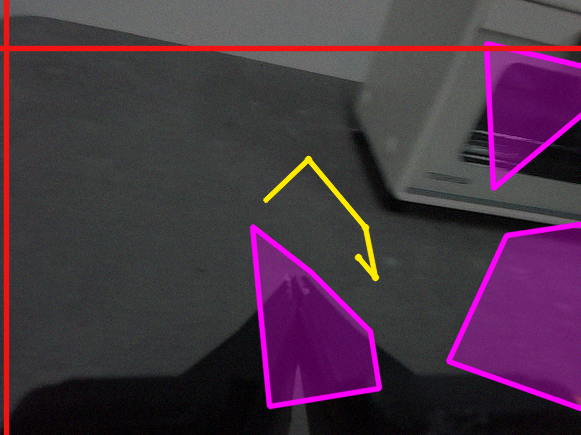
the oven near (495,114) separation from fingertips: 0.29 m
